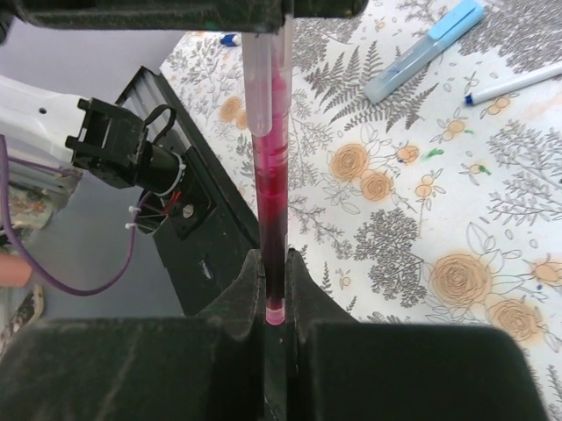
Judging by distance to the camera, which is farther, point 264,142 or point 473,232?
point 473,232

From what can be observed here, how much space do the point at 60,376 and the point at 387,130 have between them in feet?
1.087

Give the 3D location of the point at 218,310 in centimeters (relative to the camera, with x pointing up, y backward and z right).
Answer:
(-2.3, -8.3, -1.5)

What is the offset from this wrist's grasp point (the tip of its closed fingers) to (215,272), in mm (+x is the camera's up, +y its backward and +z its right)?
(-49, -254, -75)

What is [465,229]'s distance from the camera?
0.859ft

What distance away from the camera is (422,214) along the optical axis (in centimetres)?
28.4

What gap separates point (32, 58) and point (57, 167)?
20.9cm

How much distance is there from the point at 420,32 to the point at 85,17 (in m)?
0.340

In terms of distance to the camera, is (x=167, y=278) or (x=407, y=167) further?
(x=167, y=278)

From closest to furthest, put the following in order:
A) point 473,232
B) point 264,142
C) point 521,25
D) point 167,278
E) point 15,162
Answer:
point 264,142 < point 473,232 < point 521,25 < point 167,278 < point 15,162

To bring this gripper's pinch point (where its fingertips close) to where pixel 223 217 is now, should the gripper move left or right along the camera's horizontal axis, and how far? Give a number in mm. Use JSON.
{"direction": "left", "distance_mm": 70}

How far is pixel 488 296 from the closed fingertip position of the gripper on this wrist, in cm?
17.7

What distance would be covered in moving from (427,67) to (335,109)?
0.096 m

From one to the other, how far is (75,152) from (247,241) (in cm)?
20.9

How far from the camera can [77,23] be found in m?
0.084

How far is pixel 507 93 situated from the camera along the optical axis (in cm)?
27.3

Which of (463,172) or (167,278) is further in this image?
(167,278)

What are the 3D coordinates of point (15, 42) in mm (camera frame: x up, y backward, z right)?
(279, -553, -431)

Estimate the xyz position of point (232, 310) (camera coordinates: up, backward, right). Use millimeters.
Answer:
(-23, -83, -12)

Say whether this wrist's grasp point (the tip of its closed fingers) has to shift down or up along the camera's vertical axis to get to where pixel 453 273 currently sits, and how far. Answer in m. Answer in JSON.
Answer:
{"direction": "down", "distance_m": 0.025}

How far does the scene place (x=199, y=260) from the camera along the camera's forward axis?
424 millimetres

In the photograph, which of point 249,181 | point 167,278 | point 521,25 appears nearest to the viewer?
point 521,25

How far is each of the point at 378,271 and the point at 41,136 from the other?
0.359m

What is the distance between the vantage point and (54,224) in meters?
0.716

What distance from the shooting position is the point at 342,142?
0.352 m

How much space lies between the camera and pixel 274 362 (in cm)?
32.3

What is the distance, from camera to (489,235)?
0.251 meters
